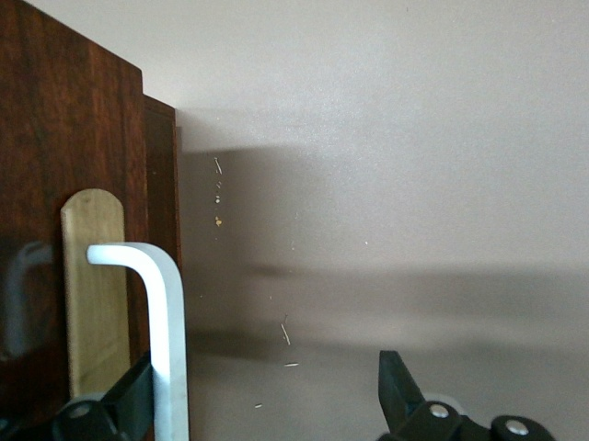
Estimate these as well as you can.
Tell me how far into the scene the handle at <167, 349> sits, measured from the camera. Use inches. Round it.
5 inches
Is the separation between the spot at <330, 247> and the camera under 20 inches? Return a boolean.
True
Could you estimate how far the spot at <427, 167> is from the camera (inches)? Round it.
10 inches
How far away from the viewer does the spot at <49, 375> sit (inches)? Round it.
5 inches
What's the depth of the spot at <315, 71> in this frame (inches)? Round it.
10 inches
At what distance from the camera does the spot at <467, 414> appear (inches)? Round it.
10 inches
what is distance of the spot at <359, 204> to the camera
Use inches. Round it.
10 inches
